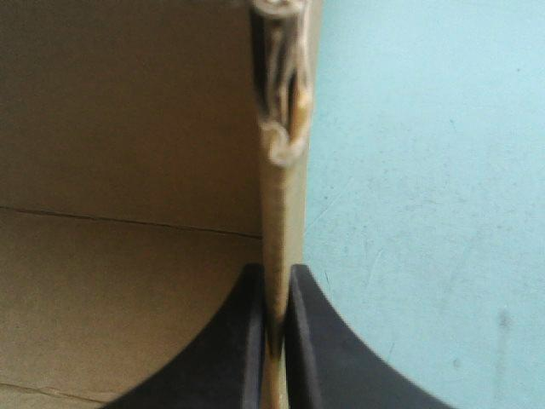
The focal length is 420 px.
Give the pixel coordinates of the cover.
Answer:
(128, 290)

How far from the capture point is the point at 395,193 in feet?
0.911

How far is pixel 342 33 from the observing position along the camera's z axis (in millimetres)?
374

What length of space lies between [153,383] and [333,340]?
3.4 cm

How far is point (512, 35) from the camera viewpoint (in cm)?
37.4

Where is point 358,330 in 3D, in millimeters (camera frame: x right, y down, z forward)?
(47, 78, 228)

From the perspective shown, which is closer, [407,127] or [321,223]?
[321,223]

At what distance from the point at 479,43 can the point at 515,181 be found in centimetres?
14.8

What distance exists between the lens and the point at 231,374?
0.224 feet

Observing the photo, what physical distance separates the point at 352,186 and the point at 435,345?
107 millimetres

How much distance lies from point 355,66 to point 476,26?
0.125 m

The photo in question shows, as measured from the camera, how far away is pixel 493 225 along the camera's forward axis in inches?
10.39

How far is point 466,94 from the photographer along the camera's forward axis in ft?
1.087

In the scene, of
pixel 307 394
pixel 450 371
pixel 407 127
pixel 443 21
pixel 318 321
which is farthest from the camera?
pixel 443 21

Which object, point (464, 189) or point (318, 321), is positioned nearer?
point (318, 321)

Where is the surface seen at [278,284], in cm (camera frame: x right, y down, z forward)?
(0.2, 2.4, 10.3)

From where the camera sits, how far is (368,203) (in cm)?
27.3

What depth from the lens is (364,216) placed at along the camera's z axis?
0.268 metres
